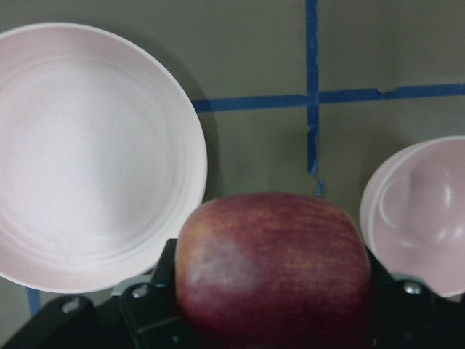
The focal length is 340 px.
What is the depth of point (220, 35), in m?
0.26
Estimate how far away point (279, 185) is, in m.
0.29
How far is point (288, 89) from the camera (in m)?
0.27
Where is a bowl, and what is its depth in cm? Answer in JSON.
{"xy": [421, 215], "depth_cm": 30.2}
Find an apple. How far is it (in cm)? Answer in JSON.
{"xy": [273, 265], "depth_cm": 11.3}
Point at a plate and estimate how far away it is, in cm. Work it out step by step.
Location: (90, 153)
Edge pixels: (103, 30), (103, 289)
Size in pixels = 289 - 30 = 259 px
True size: about 19.2 cm
Depth = focal length * true size / size in pixels = 340 * 19.2 / 259 = 25.2 cm
